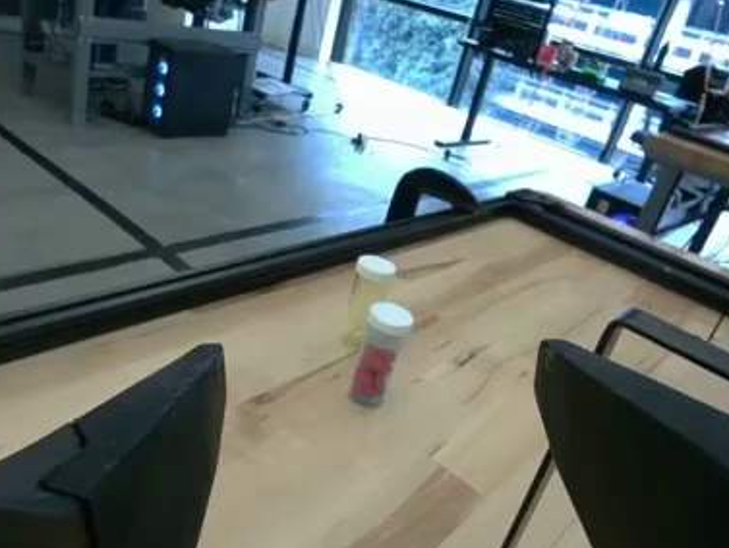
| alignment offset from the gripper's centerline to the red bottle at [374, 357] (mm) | 20 to the right, 128 down |
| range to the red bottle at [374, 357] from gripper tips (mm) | 272 |
